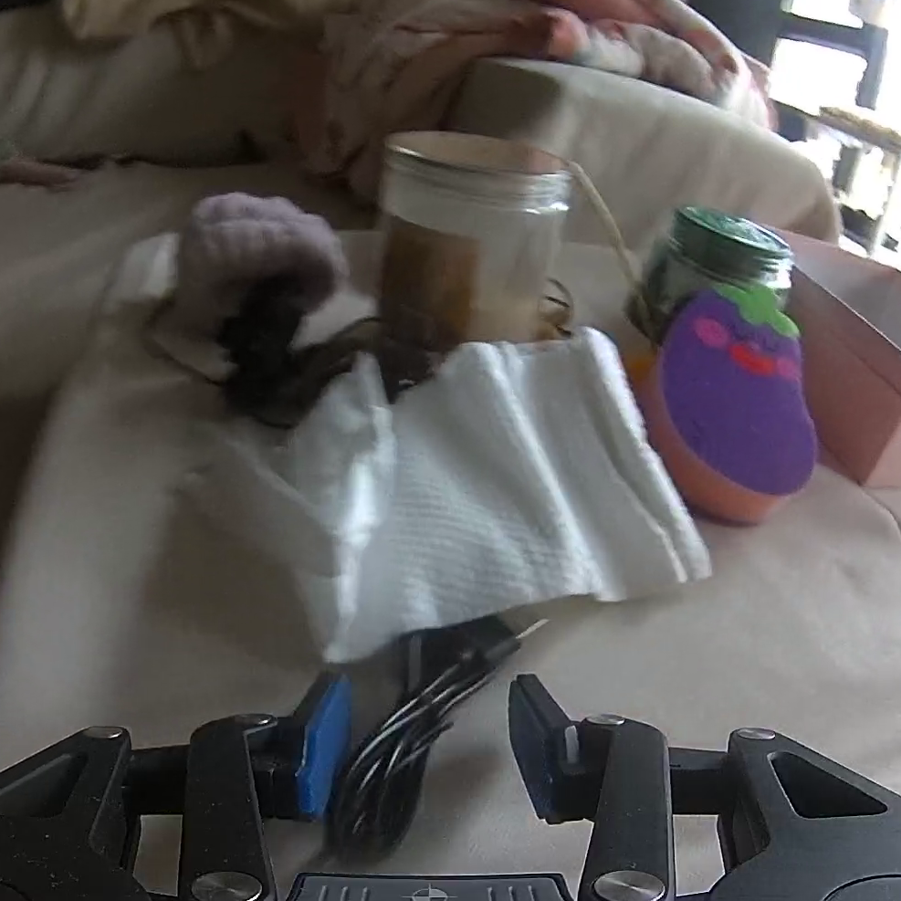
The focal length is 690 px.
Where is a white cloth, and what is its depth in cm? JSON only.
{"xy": [508, 485], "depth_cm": 20.0}
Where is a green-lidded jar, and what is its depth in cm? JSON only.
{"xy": [706, 249], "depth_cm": 29.1}
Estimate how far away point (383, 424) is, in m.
0.20
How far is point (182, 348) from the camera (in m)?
0.29
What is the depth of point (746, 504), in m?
0.23
